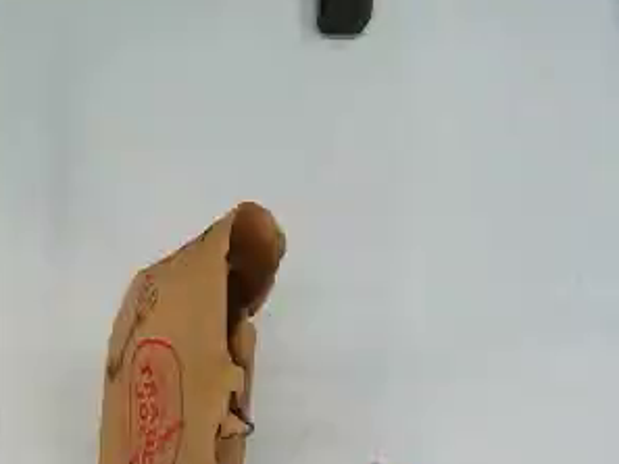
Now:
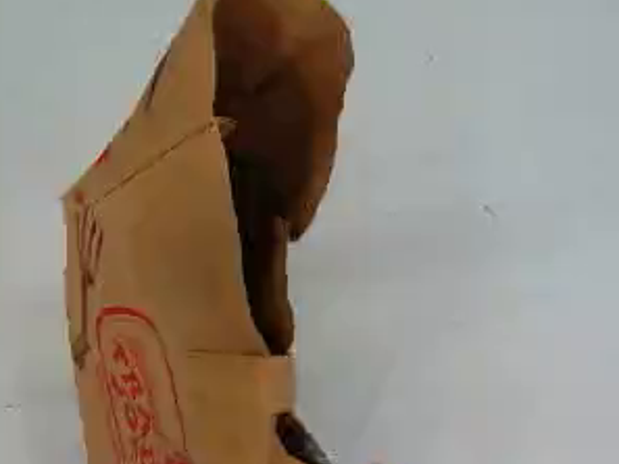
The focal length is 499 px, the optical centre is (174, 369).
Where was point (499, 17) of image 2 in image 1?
[410, 214]
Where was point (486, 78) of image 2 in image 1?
[398, 248]
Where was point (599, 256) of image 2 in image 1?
[461, 372]
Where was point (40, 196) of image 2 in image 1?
[104, 266]
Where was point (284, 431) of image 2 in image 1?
[232, 399]
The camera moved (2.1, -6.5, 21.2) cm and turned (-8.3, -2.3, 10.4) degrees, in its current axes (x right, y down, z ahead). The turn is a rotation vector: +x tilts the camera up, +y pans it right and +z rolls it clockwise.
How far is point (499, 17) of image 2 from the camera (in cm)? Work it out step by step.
Match in image 1: (410, 214)
Lens distortion: too large to triangulate
Estimated depth ≈ 42.2 cm
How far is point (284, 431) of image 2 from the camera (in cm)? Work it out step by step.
Match in image 1: (232, 399)
Lens distortion: small
With the camera's turn undone = (232, 399) rotated by (8.3, 2.3, -10.4) degrees = (250, 314)
Disparity in y = 314 − 431 = -117 px
Pixels from centre = 314 − 369 = -55 px
Depth = (focal length × move down − pixels from centre × move ahead) ÷ disparity = (499 × (-6.5) − (-55) × 21.2) ÷ (-117) = (-3243.5 − (-1166)) ÷ (-117) = -2077.5 ÷ (-117) = 17.8 cm
